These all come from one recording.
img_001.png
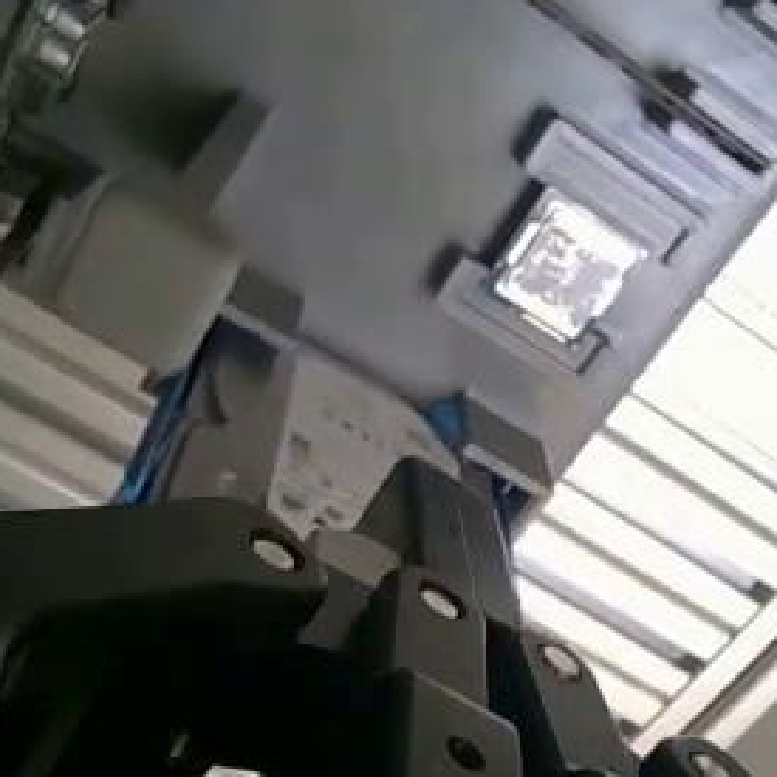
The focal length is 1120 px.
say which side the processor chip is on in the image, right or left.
Right.
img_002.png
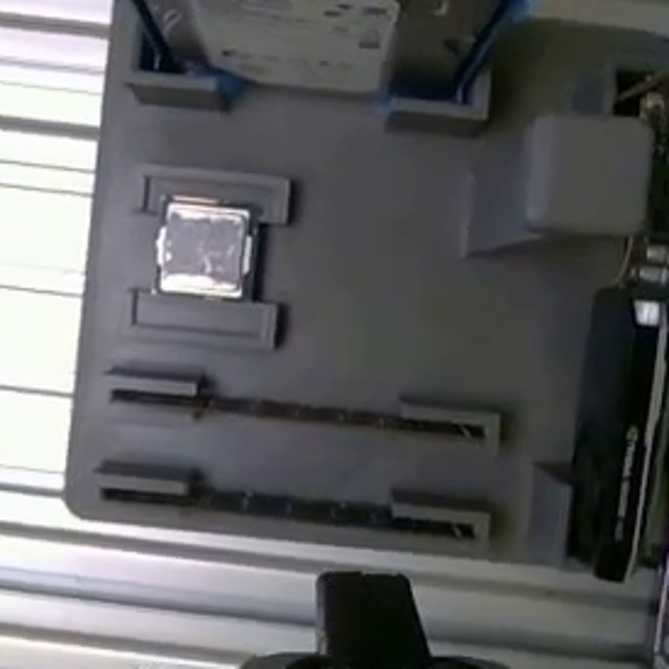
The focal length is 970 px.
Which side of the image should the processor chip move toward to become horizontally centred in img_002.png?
Right.
